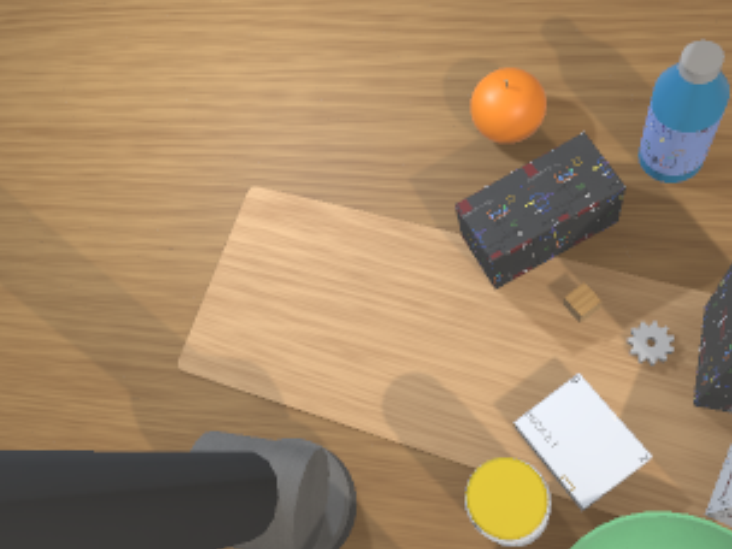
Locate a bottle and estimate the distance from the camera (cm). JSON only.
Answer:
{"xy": [685, 114], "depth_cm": 62.5}

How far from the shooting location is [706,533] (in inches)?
23.02

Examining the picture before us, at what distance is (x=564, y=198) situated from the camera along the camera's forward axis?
25.99 inches

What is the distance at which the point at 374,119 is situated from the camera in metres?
0.81

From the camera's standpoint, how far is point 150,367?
76.8 centimetres

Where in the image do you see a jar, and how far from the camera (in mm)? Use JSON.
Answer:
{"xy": [509, 502], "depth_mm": 543}

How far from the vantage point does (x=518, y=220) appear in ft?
2.17
